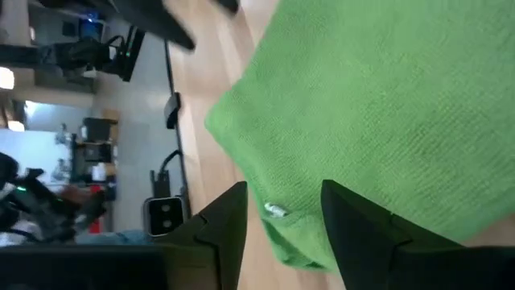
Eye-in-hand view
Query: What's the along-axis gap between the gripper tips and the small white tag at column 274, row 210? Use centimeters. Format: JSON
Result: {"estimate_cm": 4.0}
